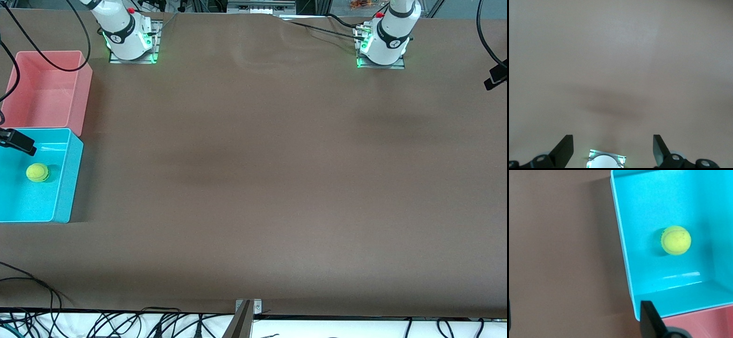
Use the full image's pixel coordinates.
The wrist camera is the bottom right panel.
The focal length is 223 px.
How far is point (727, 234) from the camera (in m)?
0.48
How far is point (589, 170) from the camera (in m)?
0.52
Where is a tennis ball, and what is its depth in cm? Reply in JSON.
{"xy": [675, 240], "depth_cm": 47.5}
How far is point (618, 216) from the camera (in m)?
0.44
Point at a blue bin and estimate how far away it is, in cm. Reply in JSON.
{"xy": [620, 230], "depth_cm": 45.0}
